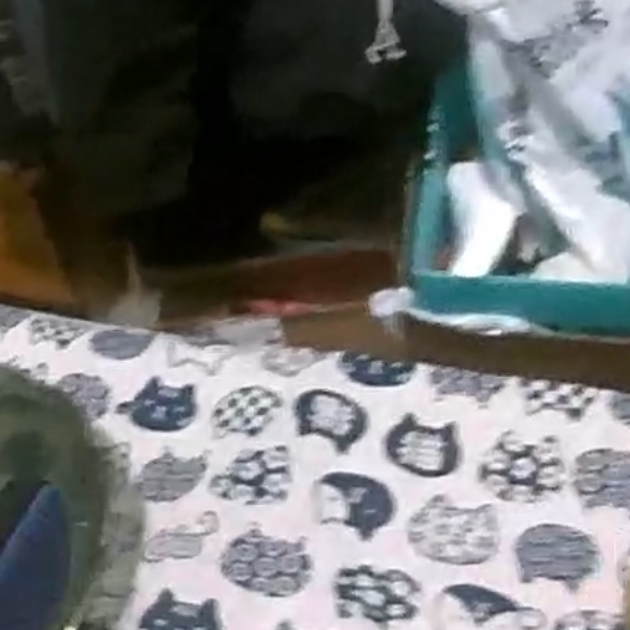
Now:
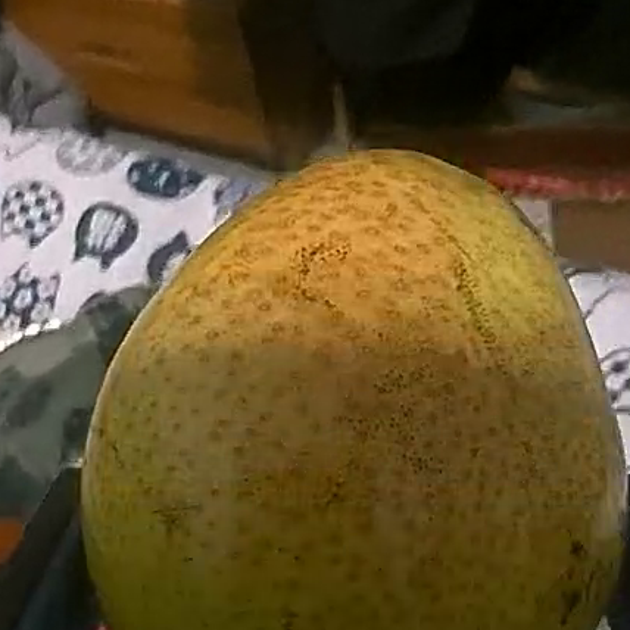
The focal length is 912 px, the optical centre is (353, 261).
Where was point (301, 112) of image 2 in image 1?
[96, 269]
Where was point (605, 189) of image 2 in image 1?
[336, 302]
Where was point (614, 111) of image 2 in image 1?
[346, 238]
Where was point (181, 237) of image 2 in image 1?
out of view
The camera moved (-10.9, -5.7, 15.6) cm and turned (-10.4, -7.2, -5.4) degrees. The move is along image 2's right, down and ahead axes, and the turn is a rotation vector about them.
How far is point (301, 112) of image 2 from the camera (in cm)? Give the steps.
Same point in image 1: (96, 269)
Lens distortion: too large to triangulate
Depth by eye ≈ 92.3 cm
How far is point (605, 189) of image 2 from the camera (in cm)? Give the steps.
Same point in image 1: (336, 302)
Lens distortion: too large to triangulate
Depth by eye ≈ 73.6 cm
